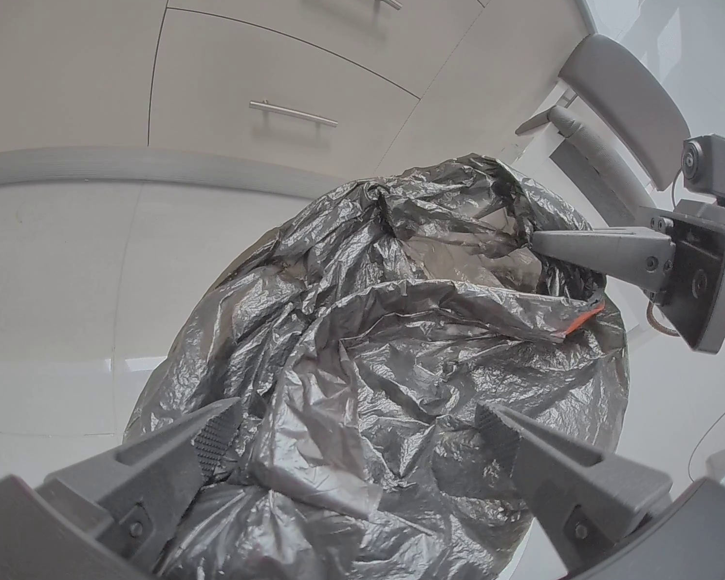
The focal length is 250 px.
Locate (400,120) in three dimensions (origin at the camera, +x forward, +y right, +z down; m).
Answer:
(0.446, 0.079, -0.342)

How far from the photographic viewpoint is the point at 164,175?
0.39 metres

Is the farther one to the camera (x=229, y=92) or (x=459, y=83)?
(x=459, y=83)

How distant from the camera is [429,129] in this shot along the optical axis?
0.49m

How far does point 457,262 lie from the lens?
140 mm

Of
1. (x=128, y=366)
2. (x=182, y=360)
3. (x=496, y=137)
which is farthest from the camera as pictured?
(x=496, y=137)

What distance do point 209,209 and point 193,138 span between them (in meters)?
0.15

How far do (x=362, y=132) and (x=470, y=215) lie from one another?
41.5 centimetres

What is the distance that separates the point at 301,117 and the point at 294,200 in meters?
0.24

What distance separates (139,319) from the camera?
0.27 metres

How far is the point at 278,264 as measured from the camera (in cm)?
12.1

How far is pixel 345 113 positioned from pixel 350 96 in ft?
0.11

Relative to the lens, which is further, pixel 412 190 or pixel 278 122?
pixel 278 122

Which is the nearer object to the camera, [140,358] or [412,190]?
[412,190]

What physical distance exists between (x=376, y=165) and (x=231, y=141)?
0.31 metres

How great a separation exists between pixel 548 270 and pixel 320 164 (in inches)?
18.36

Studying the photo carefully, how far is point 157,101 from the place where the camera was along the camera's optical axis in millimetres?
245

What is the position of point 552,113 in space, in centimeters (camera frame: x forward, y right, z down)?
(20.5, 21.7, -19.7)

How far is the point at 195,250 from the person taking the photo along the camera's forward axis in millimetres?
372

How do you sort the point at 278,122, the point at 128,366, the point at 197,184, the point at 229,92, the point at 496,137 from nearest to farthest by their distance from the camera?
the point at 128,366 < the point at 229,92 < the point at 278,122 < the point at 197,184 < the point at 496,137

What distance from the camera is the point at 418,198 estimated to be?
0.418 feet

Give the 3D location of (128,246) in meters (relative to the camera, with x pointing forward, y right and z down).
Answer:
(0.306, -0.376, -0.069)

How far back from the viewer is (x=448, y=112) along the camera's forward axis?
45.6 centimetres
